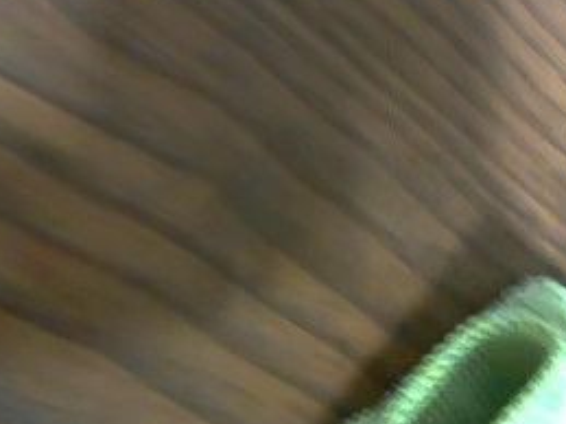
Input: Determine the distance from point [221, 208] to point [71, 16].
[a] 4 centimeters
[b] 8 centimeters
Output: a
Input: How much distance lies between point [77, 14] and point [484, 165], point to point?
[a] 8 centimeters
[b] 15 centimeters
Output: a
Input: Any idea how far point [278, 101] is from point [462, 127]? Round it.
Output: 4 centimeters.
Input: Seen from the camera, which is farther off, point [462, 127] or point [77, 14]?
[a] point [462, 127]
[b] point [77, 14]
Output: a
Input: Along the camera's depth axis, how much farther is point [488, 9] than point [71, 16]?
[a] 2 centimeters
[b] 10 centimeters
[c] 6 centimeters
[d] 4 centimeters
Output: d
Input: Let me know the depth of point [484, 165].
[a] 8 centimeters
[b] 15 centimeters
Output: b
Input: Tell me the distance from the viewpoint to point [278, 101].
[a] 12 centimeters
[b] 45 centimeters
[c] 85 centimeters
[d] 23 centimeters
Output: a
